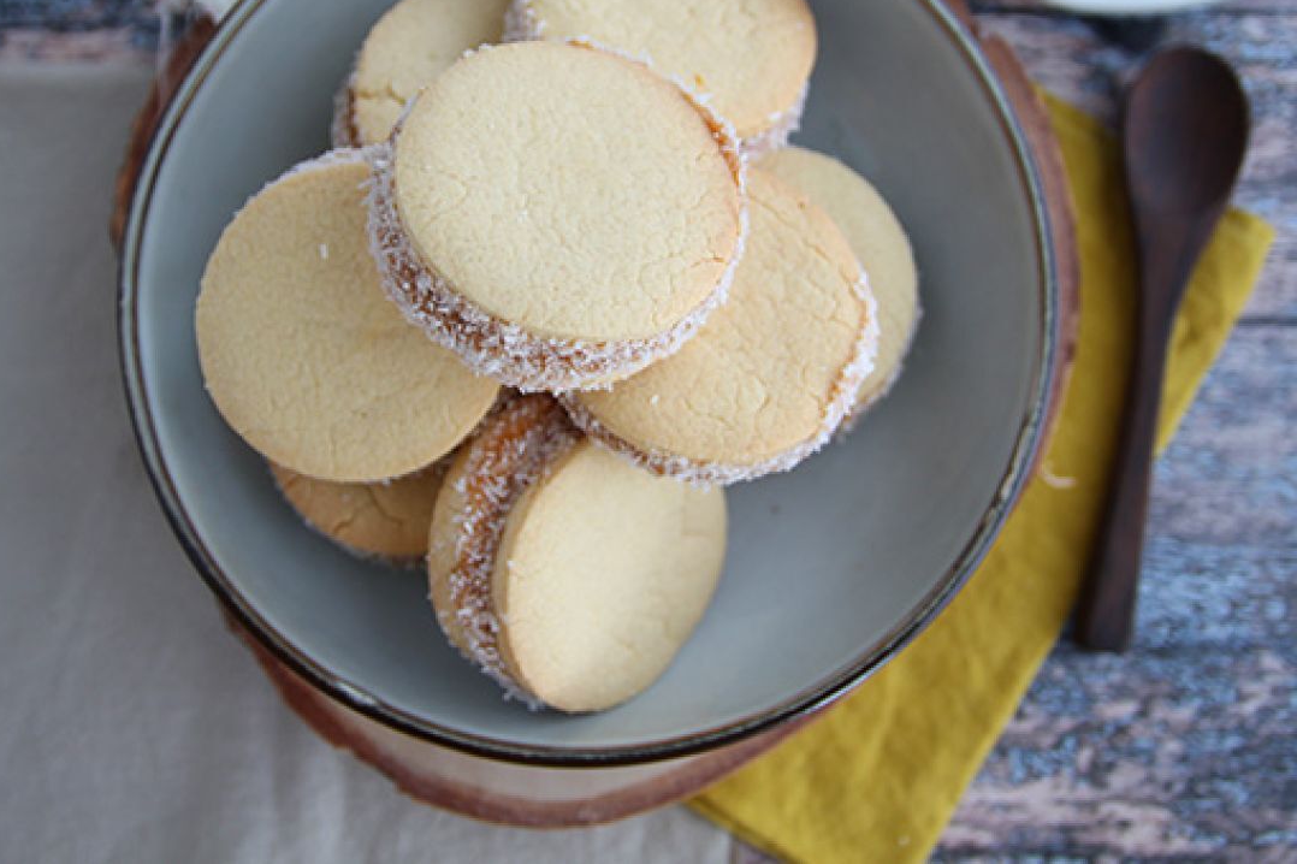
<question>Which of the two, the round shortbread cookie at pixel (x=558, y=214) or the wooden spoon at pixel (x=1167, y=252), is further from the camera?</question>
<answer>The wooden spoon</answer>
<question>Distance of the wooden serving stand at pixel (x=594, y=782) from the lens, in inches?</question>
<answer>14.8 inches</answer>
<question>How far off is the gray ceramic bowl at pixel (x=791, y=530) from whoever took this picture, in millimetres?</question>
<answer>373 millimetres</answer>
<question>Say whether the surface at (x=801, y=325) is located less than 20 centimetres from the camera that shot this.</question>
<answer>Nope</answer>
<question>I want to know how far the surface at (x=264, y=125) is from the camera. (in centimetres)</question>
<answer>36.8 centimetres</answer>
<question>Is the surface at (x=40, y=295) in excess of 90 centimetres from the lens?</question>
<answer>Nope</answer>
